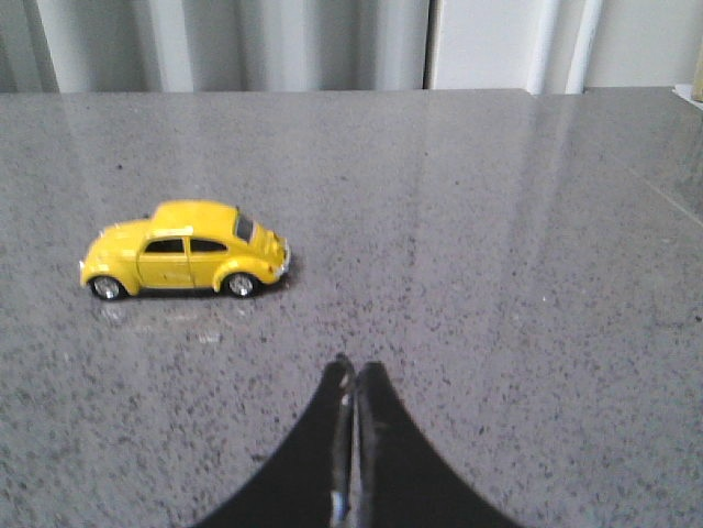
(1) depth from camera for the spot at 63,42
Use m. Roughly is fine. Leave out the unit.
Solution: 0.58
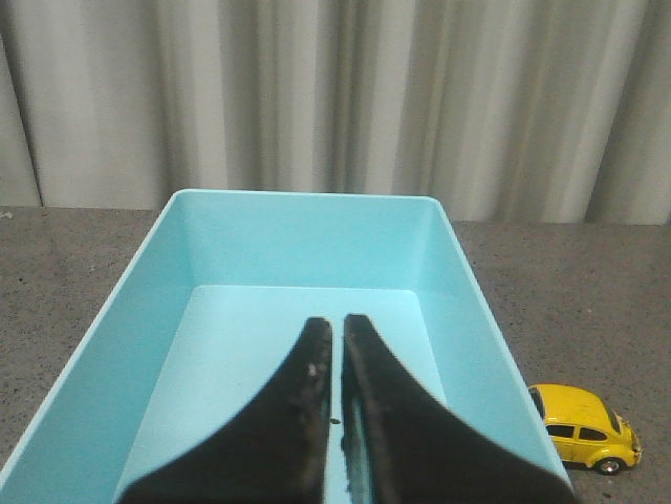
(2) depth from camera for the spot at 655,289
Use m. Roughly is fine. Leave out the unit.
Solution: 0.56
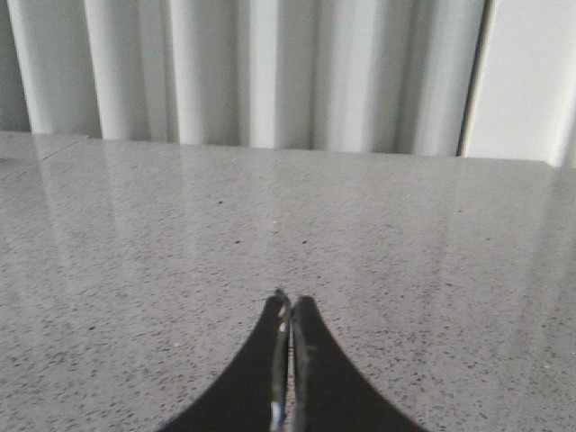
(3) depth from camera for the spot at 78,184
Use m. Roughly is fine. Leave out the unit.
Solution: 0.51
